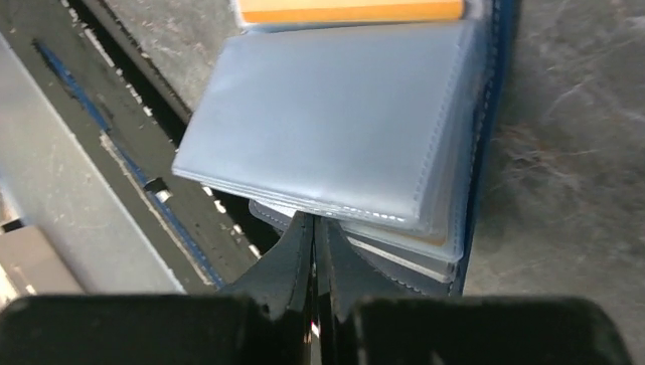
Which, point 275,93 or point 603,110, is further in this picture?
point 275,93

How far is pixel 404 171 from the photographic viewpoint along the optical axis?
0.345ft

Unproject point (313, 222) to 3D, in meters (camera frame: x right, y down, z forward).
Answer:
(-0.003, 0.011, 0.125)

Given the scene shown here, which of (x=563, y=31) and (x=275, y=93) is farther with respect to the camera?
(x=275, y=93)

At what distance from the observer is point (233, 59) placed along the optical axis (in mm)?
153

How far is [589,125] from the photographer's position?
111 millimetres

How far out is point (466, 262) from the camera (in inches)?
5.92

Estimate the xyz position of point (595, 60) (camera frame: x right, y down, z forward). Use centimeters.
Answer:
(6.6, -3.0, 10.4)

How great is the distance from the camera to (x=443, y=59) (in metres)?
0.109

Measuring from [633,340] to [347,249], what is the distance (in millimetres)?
92

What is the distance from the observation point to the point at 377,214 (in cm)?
10.7

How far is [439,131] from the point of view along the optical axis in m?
0.104

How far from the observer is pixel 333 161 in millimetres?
117

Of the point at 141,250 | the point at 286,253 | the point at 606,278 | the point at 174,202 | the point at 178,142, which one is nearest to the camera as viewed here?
the point at 286,253

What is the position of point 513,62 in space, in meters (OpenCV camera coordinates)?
(0.052, -0.033, 0.117)

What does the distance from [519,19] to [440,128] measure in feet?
0.123

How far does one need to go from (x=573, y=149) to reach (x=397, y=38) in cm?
5.6

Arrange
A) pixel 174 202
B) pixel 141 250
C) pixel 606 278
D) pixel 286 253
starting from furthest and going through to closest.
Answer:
pixel 141 250 > pixel 174 202 > pixel 606 278 > pixel 286 253

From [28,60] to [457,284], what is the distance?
37.1 centimetres

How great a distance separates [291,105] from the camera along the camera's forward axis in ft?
0.431

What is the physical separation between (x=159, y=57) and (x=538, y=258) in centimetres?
20.3

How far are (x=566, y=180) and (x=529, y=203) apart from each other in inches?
0.52

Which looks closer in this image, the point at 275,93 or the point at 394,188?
the point at 394,188
